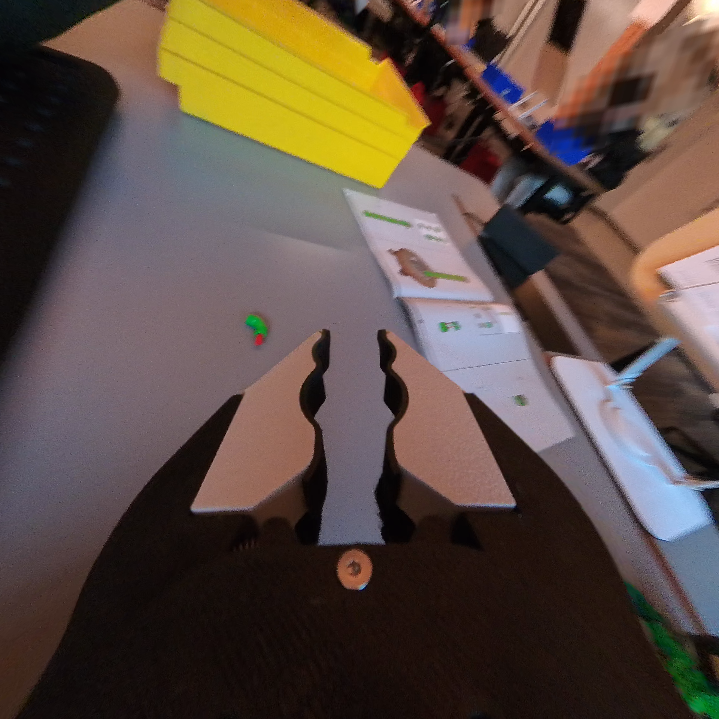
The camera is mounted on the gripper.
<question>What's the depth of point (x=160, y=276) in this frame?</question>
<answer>8.6 in</answer>
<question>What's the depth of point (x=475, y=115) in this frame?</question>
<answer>105.2 in</answer>
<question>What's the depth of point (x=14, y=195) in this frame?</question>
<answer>7.0 in</answer>
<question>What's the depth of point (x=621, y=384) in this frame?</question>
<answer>17.0 in</answer>
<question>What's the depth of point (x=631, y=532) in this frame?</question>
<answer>11.9 in</answer>
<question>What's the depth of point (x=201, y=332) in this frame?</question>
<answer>8.3 in</answer>
